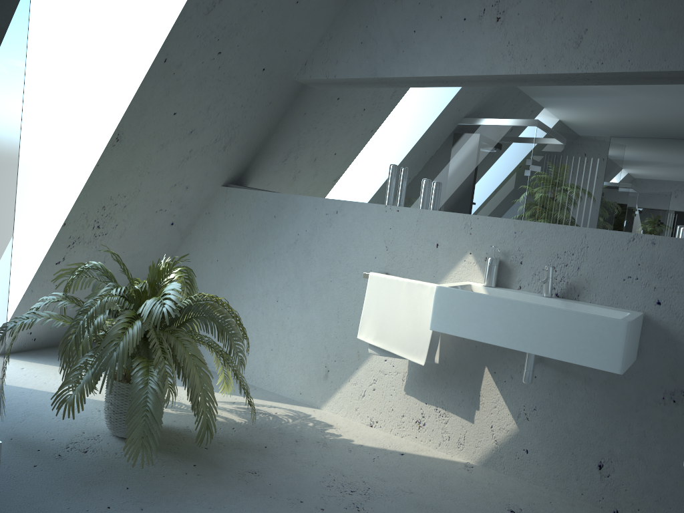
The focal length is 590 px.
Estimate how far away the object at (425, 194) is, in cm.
315.2
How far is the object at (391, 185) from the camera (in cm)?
326.4
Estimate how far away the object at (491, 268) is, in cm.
285.2
